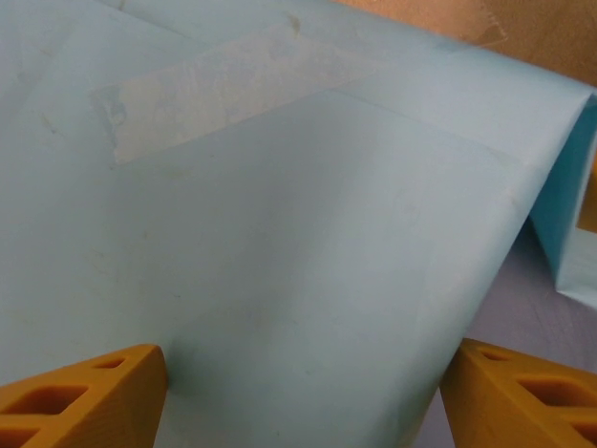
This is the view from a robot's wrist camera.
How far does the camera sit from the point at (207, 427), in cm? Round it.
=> 9
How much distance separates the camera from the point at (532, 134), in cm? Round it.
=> 7
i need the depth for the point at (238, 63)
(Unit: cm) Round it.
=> 9
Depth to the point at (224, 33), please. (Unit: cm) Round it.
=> 9
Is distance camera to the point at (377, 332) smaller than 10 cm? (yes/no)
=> Yes
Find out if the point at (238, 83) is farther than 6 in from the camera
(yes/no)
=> No
